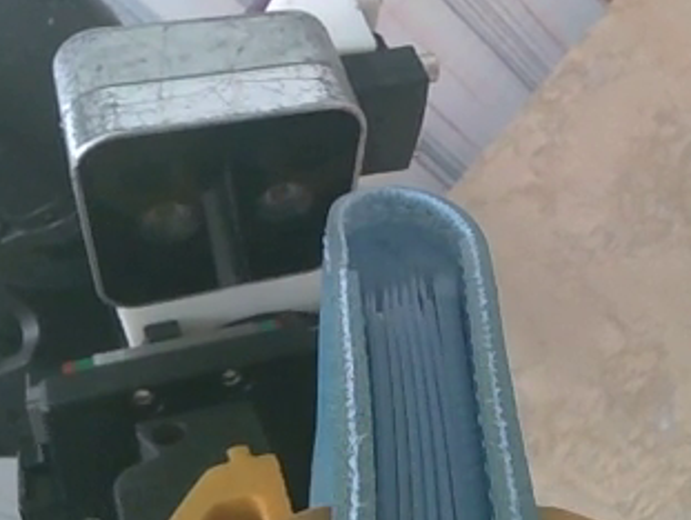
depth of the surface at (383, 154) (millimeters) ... 148
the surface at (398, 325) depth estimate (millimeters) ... 85
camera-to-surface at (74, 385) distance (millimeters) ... 162
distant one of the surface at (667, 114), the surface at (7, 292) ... surface at (667, 114)
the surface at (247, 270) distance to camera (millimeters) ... 152
